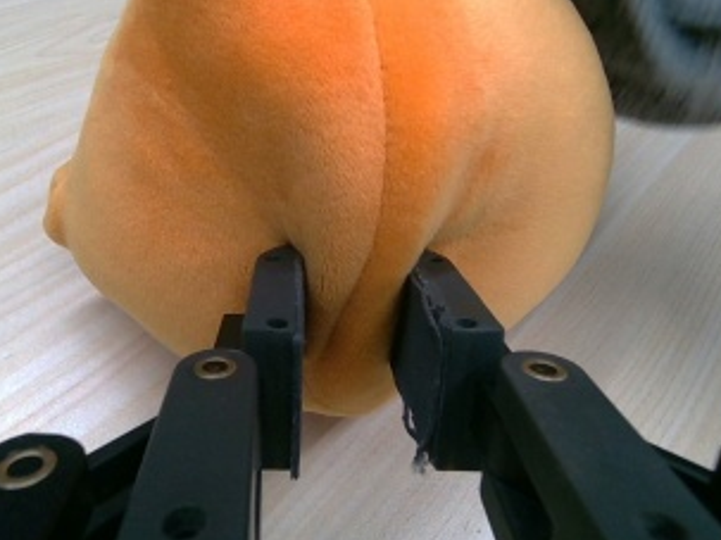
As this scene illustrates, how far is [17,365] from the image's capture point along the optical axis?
5.50 inches

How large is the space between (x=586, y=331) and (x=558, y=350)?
0.016m

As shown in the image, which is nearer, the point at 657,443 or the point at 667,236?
the point at 657,443

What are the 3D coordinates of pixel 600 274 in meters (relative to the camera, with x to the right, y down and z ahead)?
(0.094, 0.002, 0.214)

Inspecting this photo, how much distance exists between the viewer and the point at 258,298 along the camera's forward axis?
0.263 feet

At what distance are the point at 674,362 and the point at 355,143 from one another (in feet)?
0.546

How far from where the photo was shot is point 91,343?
14.9cm

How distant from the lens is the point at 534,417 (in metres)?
0.064

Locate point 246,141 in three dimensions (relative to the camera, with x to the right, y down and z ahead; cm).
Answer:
(-2.0, -2.2, 8.6)

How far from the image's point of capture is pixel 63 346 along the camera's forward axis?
0.146m

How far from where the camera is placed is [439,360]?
78 millimetres

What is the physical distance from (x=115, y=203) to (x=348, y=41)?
0.055 metres

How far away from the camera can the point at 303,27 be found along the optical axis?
0.255 feet

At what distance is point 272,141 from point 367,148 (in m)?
0.016

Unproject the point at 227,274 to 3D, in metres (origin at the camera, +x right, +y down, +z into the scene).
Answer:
(-0.026, 0.001, 0.097)

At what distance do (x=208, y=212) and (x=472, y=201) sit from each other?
0.049m

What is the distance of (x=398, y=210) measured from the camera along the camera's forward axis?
0.283ft

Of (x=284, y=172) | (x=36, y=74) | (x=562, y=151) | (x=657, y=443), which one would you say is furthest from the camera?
(x=36, y=74)

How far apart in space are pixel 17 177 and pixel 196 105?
0.138 m

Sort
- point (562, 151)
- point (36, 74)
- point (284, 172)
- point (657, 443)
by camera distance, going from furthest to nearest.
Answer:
point (36, 74), point (657, 443), point (562, 151), point (284, 172)

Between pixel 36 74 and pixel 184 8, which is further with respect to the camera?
pixel 36 74

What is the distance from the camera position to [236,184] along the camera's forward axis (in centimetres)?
9.1
